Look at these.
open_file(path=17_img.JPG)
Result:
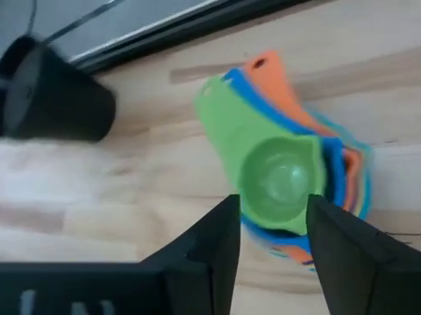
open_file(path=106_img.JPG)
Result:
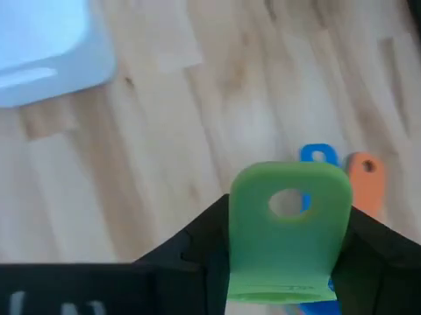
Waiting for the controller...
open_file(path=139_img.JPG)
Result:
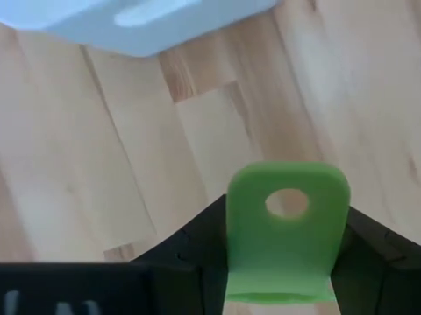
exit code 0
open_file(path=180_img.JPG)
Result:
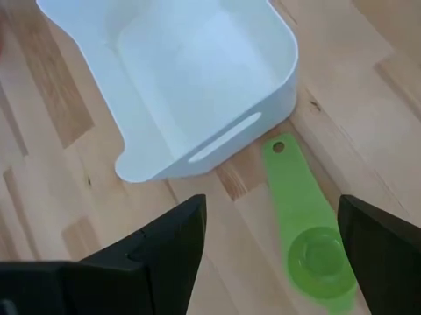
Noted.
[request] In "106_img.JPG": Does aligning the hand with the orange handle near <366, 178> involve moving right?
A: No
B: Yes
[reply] B
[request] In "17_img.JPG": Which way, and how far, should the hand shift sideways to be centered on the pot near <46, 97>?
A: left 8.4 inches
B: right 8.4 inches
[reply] A
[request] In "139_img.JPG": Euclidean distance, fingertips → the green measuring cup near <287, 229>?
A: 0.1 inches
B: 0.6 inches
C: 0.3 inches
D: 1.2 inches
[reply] D
